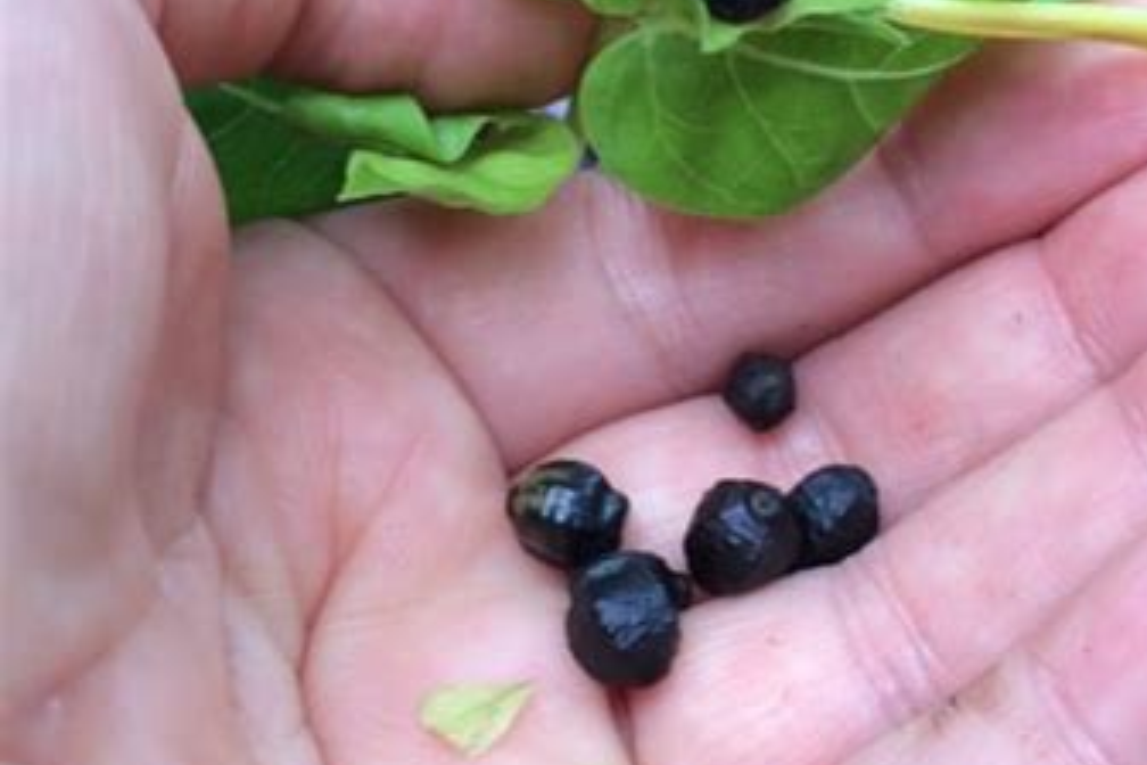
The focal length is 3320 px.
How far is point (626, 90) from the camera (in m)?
0.255
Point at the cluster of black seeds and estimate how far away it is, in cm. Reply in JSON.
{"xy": [715, 537], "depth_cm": 26.1}
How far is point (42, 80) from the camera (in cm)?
22.7
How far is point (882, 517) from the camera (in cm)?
26.8
